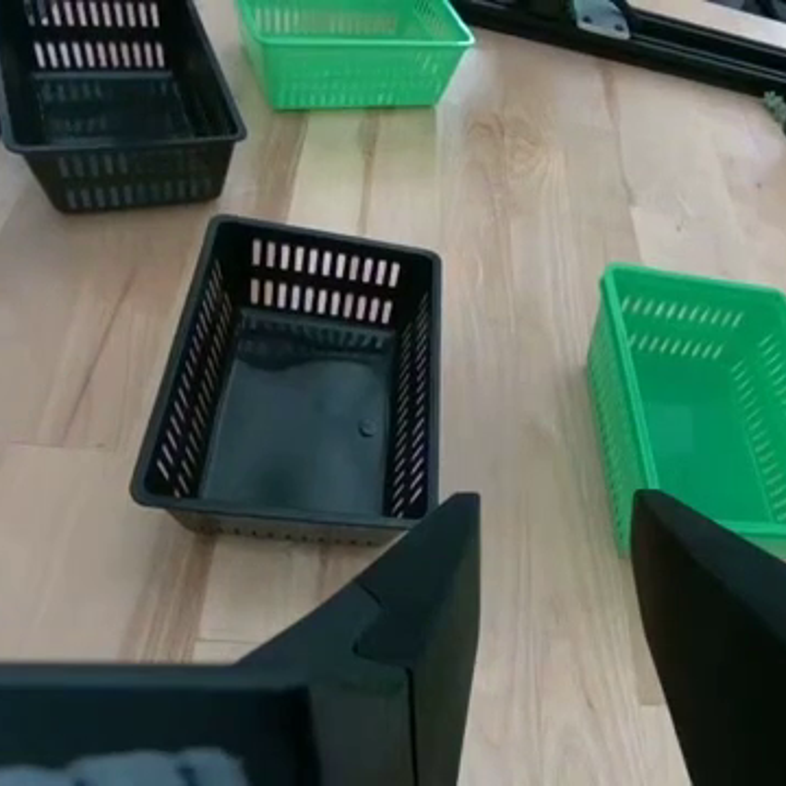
(1) Keeping the bright green basket seen at (x=343, y=53) where it is, which way must the black basket seen at (x=121, y=116) be moved to reach it, right or left?
Solution: Right
(2) To decrease the distance from the black basket seen at (x=121, y=116), which vertical direction in the image should the gripper take?
Solution: Up
(3) down or up in the image to keep the gripper away from the bright green basket seen at (x=343, y=53)?
Solution: Down
